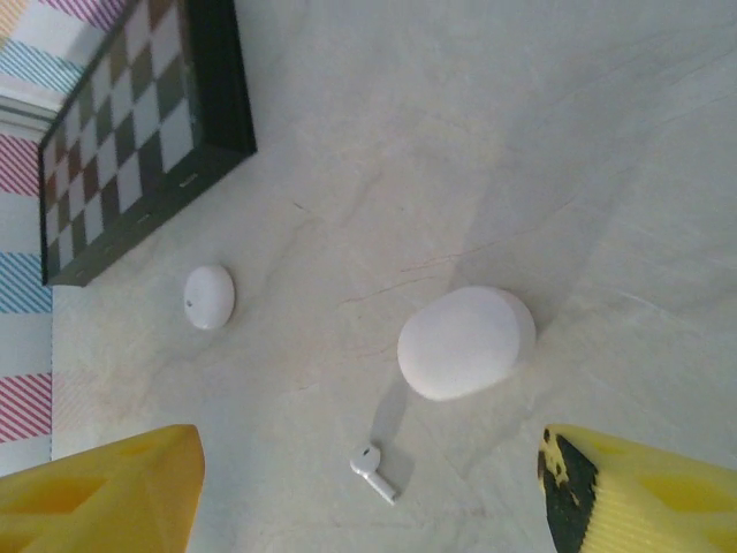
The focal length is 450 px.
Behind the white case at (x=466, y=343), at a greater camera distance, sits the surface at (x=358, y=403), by 7.1cm.
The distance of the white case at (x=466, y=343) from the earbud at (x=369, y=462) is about 9.6cm.
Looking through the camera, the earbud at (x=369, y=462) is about 23.5cm away.
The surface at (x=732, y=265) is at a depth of 14.9cm.
